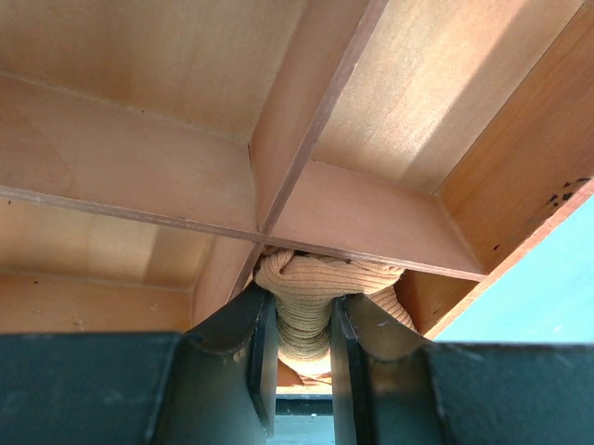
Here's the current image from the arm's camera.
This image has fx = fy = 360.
How far do you reckon pixel (183, 146) is from pixel (307, 286) in cm? -> Going straight from pixel (183, 146) to pixel (307, 286) covers 5.5cm.
How far do you reckon pixel (170, 63) is from pixel (180, 241) in cm? -> Going straight from pixel (170, 63) to pixel (180, 241) covers 7.2cm.
How far do you reckon pixel (442, 278) is from pixel (268, 231) in cm? -> Going straight from pixel (442, 278) to pixel (268, 231) covers 7.9cm.
How far into the scene is pixel (170, 63), counting from the camera in cm? -> The camera depth at pixel (170, 63) is 10.2cm.
Which of pixel (268, 231) and pixel (442, 278) is at the front, depth-wise? -> Depth-wise, of pixel (268, 231) and pixel (442, 278), the nearer is pixel (268, 231).
Pixel (183, 146) or pixel (180, 241), which one's closer? -> Between pixel (180, 241) and pixel (183, 146), the one closer to the camera is pixel (183, 146).
